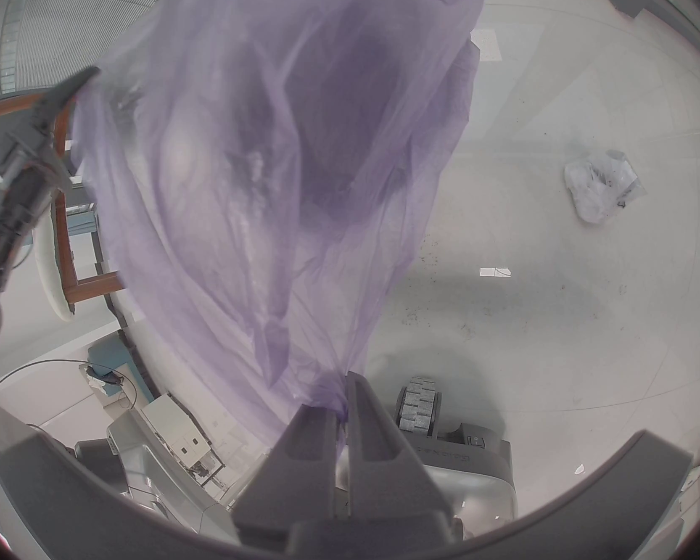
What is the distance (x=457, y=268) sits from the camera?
1.107 feet

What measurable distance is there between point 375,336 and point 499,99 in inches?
18.56

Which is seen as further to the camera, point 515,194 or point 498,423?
point 498,423

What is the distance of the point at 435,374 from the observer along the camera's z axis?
0.415m

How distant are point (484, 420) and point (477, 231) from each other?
41.7cm

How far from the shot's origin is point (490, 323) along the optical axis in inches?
13.48

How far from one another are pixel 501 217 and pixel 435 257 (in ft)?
0.400

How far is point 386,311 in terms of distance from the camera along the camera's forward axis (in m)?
0.415

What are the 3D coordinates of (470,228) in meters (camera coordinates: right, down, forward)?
(0.188, -0.078, 0.309)

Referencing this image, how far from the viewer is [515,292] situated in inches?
12.17

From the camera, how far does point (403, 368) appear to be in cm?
43.9

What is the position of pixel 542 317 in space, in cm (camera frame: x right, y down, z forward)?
(33.0, 7.0, 30.0)

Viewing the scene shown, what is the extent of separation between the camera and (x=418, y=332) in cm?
40.2

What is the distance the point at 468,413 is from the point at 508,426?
111 millimetres

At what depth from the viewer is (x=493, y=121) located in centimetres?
23.8

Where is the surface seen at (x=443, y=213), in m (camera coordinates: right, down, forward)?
(0.147, -0.102, 0.318)

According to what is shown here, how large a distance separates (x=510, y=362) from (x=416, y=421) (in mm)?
207

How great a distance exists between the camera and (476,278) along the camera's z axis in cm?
33.0

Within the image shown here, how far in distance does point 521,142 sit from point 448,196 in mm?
143
